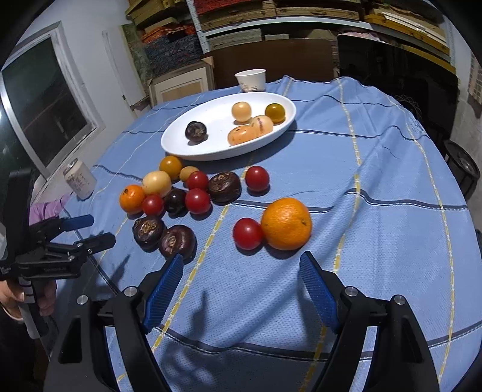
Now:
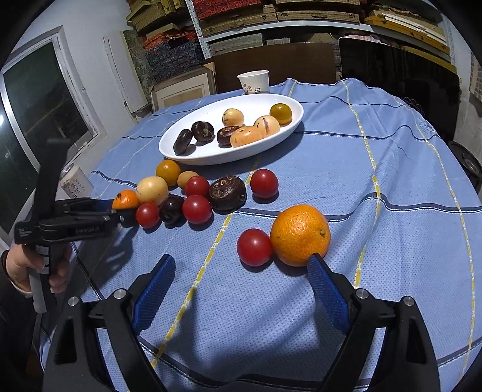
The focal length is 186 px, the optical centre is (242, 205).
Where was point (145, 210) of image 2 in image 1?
[150, 202]
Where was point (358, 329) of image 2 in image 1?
on the gripper
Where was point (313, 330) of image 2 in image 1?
[297, 305]
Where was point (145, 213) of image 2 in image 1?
[150, 204]
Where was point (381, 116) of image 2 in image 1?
[372, 115]
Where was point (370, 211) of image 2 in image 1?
[349, 205]
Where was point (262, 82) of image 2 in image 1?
[258, 81]
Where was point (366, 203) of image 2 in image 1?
[346, 198]
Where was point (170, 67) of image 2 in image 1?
[169, 61]
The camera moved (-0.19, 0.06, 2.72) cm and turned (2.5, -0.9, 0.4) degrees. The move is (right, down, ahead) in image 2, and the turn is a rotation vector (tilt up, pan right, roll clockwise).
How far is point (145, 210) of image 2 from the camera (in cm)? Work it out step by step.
In image 1: (150, 202)
Lens distortion: too large to triangulate
Estimated depth ≈ 19.2 cm
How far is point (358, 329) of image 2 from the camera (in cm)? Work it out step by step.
In image 1: it moves with the camera, so can't triangulate
Estimated depth ≈ 4.7 cm
